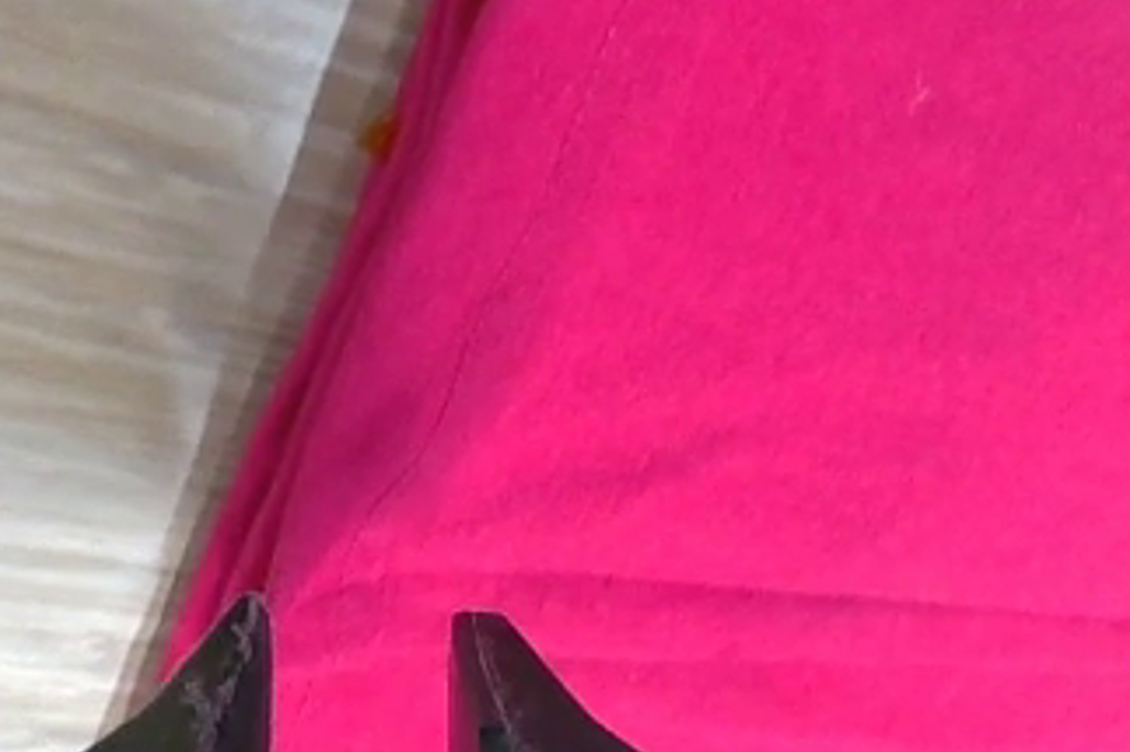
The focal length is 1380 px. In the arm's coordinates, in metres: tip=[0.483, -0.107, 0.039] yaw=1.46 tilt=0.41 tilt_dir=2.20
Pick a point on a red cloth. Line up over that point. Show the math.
Red cloth: at (935, 344)
Where the gripper would land: (320, 531)
Gap right in the picture ≈ 0.083 m
Gap up in the picture ≈ 0.011 m
Picture right, in the arm's axes = (cos(yaw), sin(yaw)) = (cos(1.46), sin(1.46)) = (0.111, 0.994)
Picture up, in the arm's axes = (-sin(yaw), cos(yaw)) = (-0.994, 0.111)
Move = gap right × picture right + gap up × picture up = 0.083 × (0.111, 0.994) + 0.011 × (-0.994, 0.111) = (-0.002, 0.084) m
Target = tip + move = (0.483, -0.107) + (-0.002, 0.084) = (0.481, -0.023) m
Distance to move = √((-0.002)² + 0.084²) = 0.084 m
Already lined up (within 0.02 m)? 0.084 ≥ 0.02, so no
